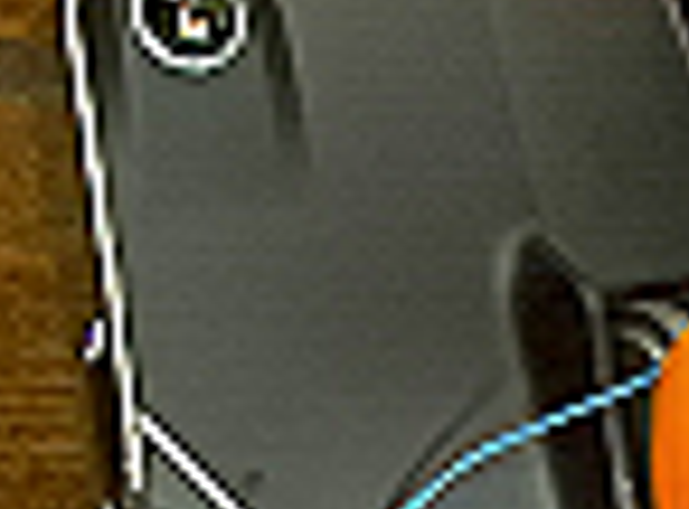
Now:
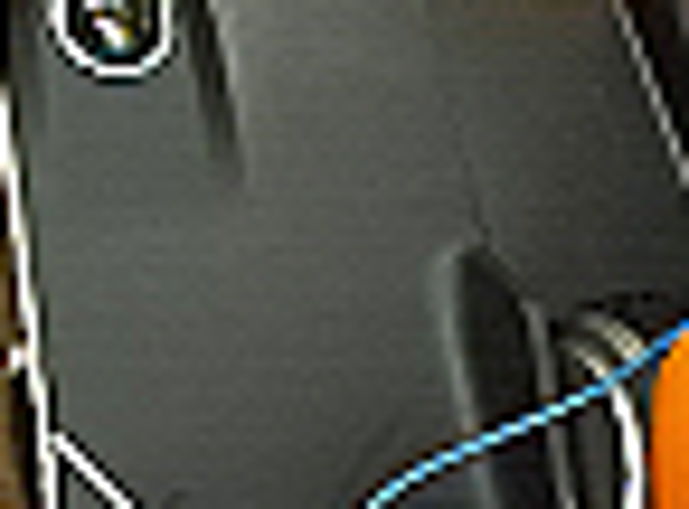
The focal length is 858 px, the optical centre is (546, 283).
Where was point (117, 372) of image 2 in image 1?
[196, 355]
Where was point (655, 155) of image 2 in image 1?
out of view
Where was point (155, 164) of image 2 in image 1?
[228, 155]
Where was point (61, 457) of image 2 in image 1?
[146, 437]
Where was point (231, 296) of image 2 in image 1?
[300, 283]
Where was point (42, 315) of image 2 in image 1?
[127, 307]
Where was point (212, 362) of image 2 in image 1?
[284, 346]
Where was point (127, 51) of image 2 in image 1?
[203, 42]
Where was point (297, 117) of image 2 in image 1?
[361, 109]
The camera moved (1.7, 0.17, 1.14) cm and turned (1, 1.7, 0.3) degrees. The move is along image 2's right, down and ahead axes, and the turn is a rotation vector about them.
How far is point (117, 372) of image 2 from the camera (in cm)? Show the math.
In image 1: (196, 355)
Lens distortion: small
Corrected for the turn = (196, 355) rotated by (-1, -1.7, -0.3) degrees = (166, 373)
Disparity in x = 166 - 117 = 49 px
Pixels from centre = 166 - 546 = -380 px
Depth = (focal length * move right - pixels from centre * move ahead) / disparity = (858 * 1.7 - (-380) * 1.14) / 49 = (1458.6 - (-433.2)) / 49 = 1891.8 / 49 = 38.6 cm
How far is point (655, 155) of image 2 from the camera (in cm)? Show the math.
In image 1: out of view, so can't triangulate
Depth by eye: about 60.2 cm
